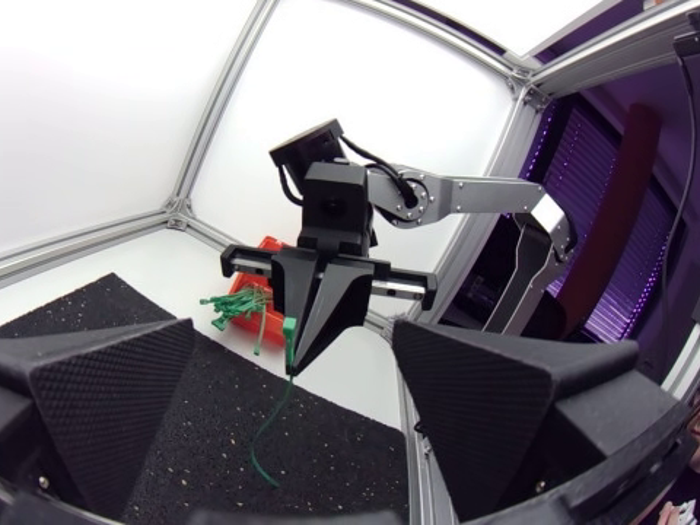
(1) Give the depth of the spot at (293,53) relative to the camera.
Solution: 70.6 cm
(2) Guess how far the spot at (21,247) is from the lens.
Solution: 33.0 cm
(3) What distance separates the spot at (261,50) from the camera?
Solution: 70.4 cm
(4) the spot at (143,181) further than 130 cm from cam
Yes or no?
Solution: no
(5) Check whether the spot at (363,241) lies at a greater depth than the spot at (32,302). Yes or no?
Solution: no
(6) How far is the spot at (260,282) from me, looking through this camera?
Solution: 73.7 cm
